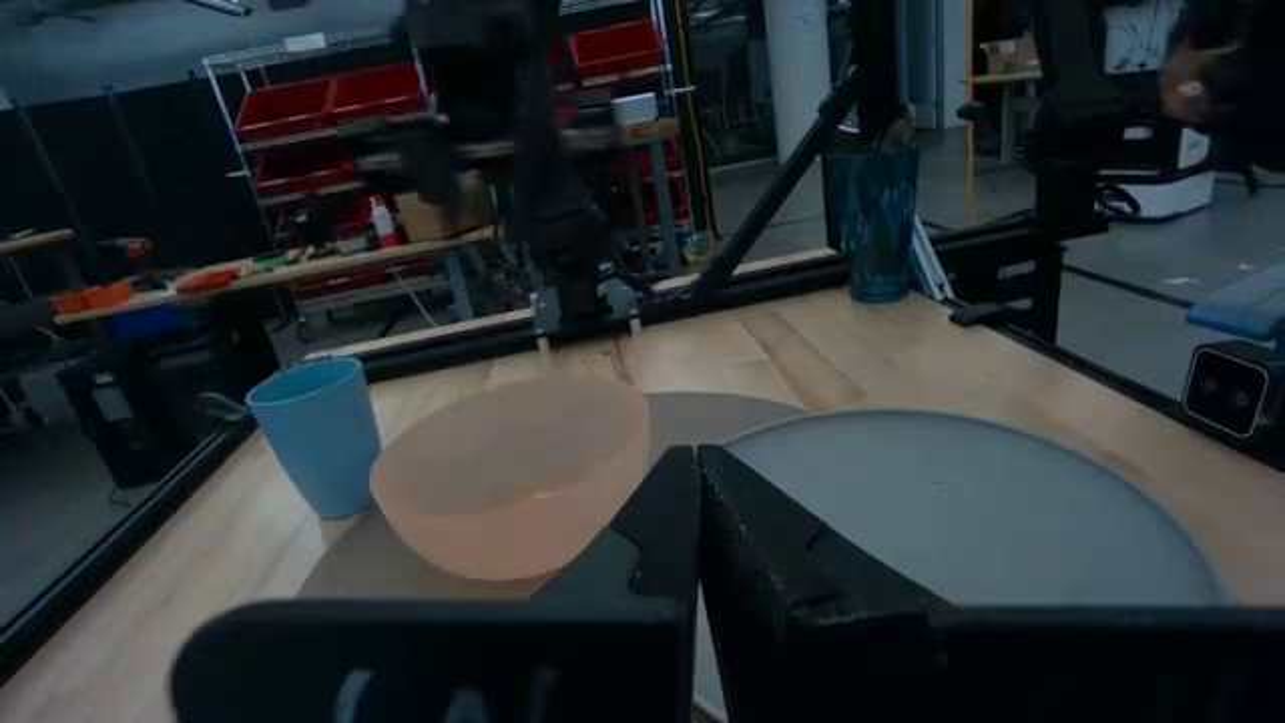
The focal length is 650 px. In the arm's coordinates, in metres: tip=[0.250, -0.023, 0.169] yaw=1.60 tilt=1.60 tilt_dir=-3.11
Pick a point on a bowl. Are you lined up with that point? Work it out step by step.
Bowl: pixel (506, 478)
Spot straight below the gripper: below the image
Gap right in the image ~ -0.140 m
Gap up in the image ~ 0.321 m
Image right, in the arm's axes = (cos(yaw), sin(yaw)) = (cos(1.60), sin(1.60)) = (-0.029, 1.000)
Image up, in the arm's axes = (-sin(yaw), cos(yaw)) = (-1.000, -0.029)
Move = gap right * image right + gap up * image up = -0.140 * (-0.029, 1.000) + 0.321 * (-1.000, -0.029) = (-0.317, -0.149) m
New position = tip + move = (0.250, -0.023) + (-0.317, -0.149) = (-0.067, -0.172) m
Length of the move = sqrt((-0.317)**2 + (-0.149)**2) = 0.350 m
Lined up (within 0.02 m)? 0.350 >= 0.02, so no
